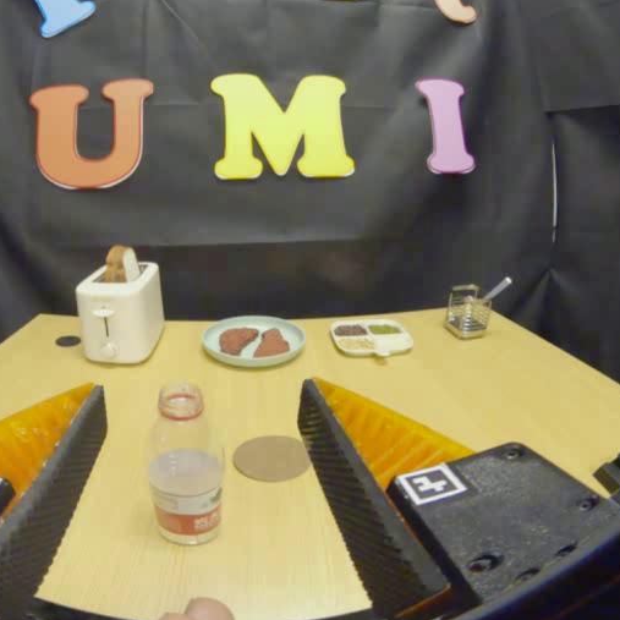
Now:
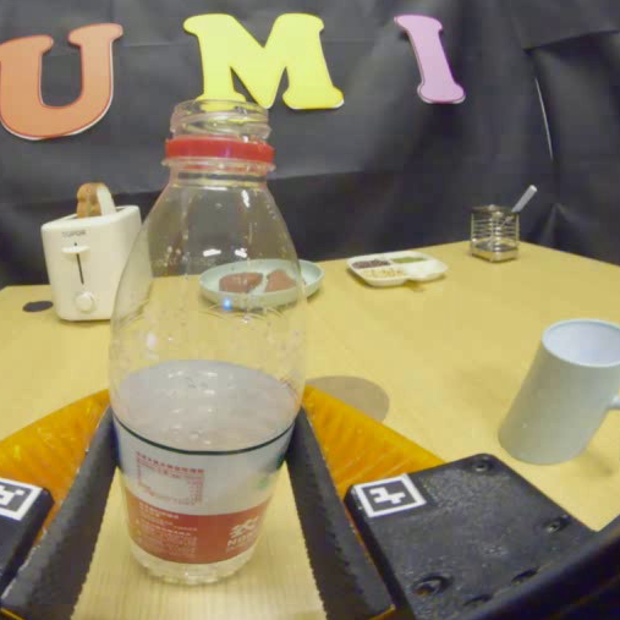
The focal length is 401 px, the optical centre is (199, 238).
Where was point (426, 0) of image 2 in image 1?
[452, 59]
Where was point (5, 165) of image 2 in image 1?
[42, 208]
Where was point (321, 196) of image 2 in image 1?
[322, 259]
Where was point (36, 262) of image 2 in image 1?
[67, 299]
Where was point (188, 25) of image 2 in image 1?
[215, 85]
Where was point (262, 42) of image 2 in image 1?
[283, 106]
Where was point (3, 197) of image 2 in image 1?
[39, 237]
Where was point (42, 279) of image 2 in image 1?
[72, 319]
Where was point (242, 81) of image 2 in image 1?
[261, 147]
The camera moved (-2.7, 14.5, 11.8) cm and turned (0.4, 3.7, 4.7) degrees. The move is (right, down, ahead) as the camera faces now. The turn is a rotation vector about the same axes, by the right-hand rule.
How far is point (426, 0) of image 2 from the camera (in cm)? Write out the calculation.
In image 1: (452, 59)
Lens distortion: too large to triangulate
Depth by eye ≈ 83.0 cm
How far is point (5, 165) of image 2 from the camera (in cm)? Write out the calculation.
In image 1: (42, 208)
Lens distortion: too large to triangulate
Depth by eye ≈ 79.5 cm
